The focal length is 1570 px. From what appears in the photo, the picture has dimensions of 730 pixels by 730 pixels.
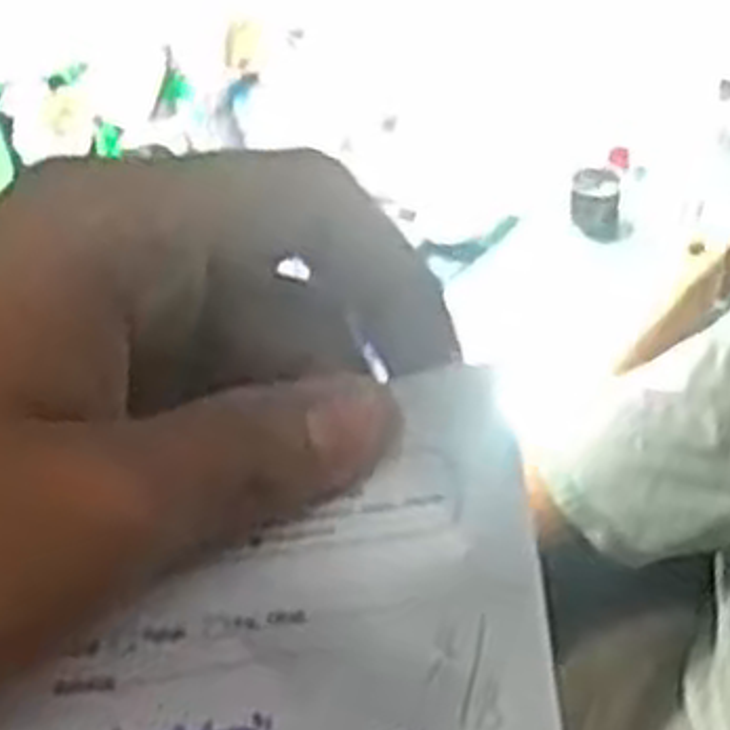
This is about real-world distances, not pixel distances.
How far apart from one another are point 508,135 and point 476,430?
1.266 meters

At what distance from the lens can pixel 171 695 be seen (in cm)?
27.7

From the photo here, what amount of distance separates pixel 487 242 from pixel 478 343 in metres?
0.099

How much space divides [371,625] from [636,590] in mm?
1036

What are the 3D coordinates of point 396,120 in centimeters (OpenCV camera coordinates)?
(3.1, -23.5, 150.4)

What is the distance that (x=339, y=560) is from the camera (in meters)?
0.282

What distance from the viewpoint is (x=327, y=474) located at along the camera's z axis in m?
0.281

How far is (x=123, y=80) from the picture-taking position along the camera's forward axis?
58.46 inches

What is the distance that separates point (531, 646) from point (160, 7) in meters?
1.288

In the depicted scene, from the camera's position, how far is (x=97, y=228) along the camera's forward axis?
0.825 feet

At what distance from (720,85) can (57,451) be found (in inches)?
56.02

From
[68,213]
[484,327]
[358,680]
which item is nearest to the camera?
[68,213]

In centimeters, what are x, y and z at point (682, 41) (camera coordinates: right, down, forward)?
(32.8, -33.5, 160.7)

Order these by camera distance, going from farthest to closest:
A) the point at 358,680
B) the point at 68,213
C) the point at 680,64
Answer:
the point at 680,64 > the point at 358,680 > the point at 68,213

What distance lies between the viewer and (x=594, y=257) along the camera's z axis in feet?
4.678

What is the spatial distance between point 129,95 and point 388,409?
4.087 feet

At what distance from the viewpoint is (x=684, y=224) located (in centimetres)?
144.9

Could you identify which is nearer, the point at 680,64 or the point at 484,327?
the point at 484,327

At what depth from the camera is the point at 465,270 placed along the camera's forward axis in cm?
143.6

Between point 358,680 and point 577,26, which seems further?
point 577,26

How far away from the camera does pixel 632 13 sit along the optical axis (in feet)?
5.328

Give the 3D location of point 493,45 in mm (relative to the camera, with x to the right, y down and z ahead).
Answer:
(129, -322, 1567)

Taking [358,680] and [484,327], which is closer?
[358,680]
